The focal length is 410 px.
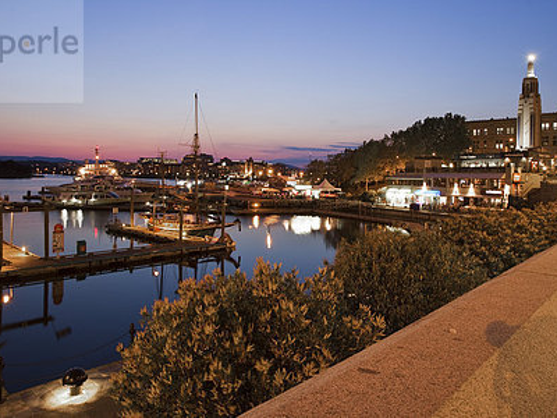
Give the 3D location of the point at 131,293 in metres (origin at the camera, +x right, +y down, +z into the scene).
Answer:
(-10.26, 5.91, 29.31)

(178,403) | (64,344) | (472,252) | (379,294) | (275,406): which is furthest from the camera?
(64,344)

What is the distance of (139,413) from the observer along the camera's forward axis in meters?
3.38

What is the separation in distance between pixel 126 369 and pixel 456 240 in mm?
9134

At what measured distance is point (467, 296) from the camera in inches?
158

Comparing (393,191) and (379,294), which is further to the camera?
(393,191)

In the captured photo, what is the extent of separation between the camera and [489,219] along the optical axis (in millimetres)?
10862

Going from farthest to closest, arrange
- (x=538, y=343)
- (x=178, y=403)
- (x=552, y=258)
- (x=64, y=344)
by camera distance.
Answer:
(x=64, y=344) > (x=552, y=258) > (x=178, y=403) > (x=538, y=343)

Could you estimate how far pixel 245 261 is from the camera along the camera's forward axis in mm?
40929

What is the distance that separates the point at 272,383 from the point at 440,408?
6.11 ft

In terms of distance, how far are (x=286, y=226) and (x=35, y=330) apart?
43.7m

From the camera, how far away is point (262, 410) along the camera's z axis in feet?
7.17

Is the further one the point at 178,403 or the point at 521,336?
the point at 178,403

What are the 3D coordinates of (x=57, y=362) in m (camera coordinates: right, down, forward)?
(-9.89, 6.91, 18.89)

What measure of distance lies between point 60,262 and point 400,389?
32224 millimetres

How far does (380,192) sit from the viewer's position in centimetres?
7850

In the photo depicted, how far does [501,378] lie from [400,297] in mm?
4877

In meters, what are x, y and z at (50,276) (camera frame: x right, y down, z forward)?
(-15.91, 4.74, 29.49)

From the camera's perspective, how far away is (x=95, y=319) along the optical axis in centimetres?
2437

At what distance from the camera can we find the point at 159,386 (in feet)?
11.3

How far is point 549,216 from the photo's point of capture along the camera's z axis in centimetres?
1273

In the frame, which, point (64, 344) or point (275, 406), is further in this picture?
point (64, 344)

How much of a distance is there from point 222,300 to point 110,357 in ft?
58.5
